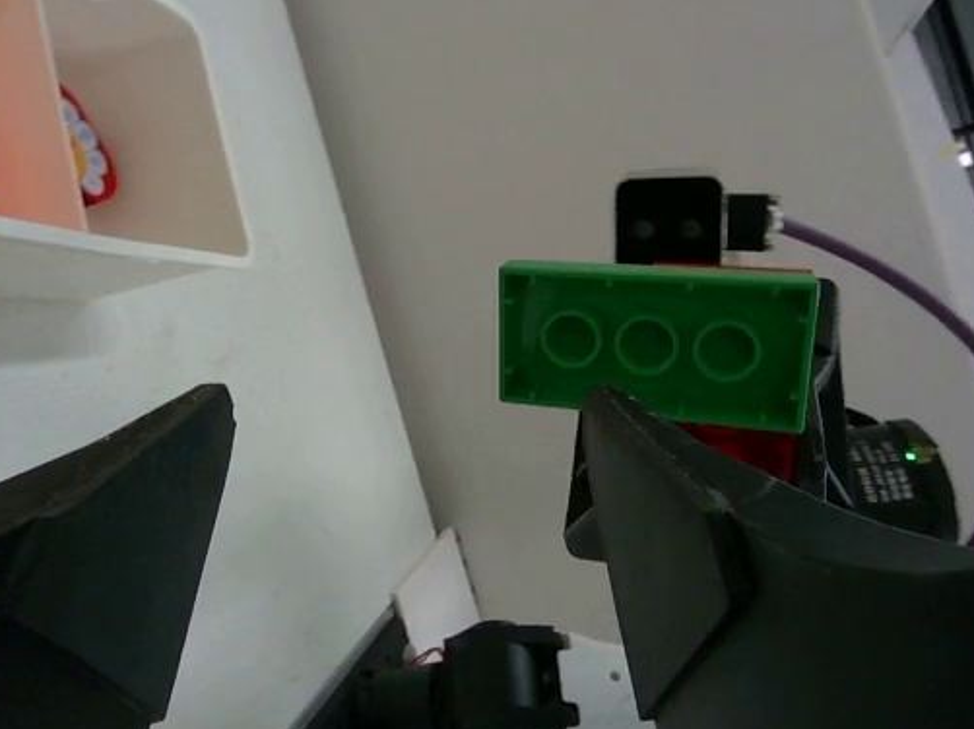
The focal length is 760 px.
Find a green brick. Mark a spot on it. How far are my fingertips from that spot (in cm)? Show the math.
Where the fingertips would meet: at (416, 399), depth ≈ 14.9 cm
Green brick: at (707, 344), depth ≈ 15.8 cm
Ahead = object depth − fingertip depth = 15.8 − 14.9 = 0.9 cm
Right of the fingertips ≈ 6.0 cm
Down from the fingertips ≈ -1.1 cm
Distance = √(ahead² + right² + down²) = √(0.9² + 6.0² + (-1.1)²) = 6.2 cm
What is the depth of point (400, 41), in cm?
81.8
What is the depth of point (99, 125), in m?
0.408
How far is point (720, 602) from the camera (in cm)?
8.3
